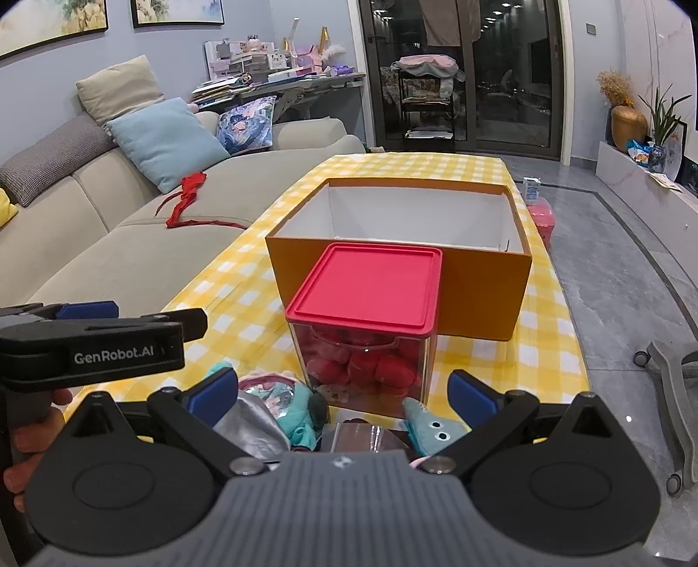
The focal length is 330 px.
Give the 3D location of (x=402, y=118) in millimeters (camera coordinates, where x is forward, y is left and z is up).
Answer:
(2459, -498, 1489)

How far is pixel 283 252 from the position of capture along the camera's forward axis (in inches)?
14.49

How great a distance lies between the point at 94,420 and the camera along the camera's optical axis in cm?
7.2

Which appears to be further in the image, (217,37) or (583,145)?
(583,145)

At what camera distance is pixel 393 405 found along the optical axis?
28.4 centimetres

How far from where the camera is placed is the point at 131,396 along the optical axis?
33.2 centimetres

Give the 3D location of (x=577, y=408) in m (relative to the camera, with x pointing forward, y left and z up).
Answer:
(0.074, -0.069, -0.034)

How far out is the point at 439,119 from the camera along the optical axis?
7.733ft

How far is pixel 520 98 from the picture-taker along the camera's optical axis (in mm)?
2075

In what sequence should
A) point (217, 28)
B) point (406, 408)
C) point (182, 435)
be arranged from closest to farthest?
point (182, 435), point (406, 408), point (217, 28)

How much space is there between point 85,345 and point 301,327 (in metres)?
0.177

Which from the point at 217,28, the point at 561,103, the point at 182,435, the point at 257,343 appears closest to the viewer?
the point at 182,435

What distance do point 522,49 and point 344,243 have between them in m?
2.817

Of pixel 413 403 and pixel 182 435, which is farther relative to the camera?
pixel 413 403

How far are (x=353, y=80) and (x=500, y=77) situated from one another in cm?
122.8

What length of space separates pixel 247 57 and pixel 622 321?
2358 millimetres

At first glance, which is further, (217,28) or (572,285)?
(217,28)

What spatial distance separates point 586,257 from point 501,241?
1.019 m

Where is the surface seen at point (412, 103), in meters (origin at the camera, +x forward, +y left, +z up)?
(2.176, -0.530, 1.472)

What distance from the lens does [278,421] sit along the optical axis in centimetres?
25.7

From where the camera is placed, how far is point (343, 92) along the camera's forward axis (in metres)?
2.328

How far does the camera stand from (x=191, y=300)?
0.490m

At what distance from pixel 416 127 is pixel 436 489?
9.569 ft
